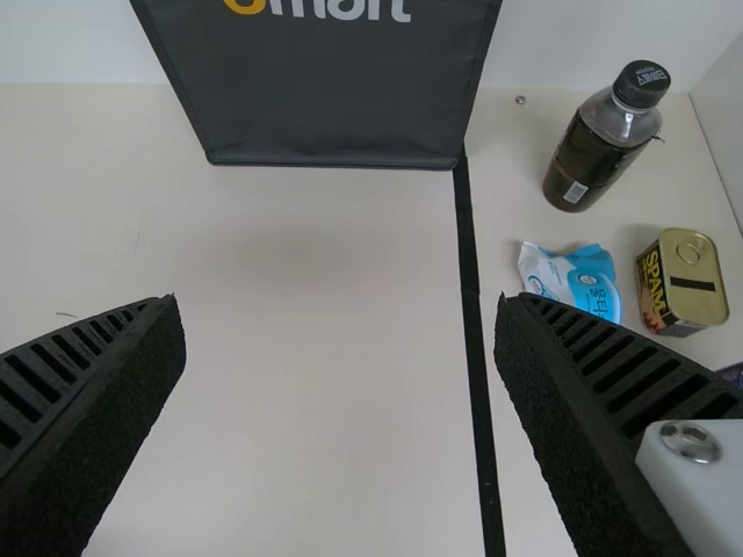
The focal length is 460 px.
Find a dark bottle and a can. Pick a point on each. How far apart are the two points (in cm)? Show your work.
Dark bottle: pixel (598, 146), depth: about 43.5 cm
Can: pixel (683, 284), depth: about 44.2 cm
Gap in the image plane: about 15.9 cm
Depth gap = 44.2 - 43.5 = 0.7 cm
Total distance = sqrt(gap in the image plane^2 + depth gap^2) = sqrt(15.9^2 + 0.7^2) = 15.9 cm
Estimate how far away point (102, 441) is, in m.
0.077
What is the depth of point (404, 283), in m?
0.483
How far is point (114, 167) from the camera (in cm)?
54.0
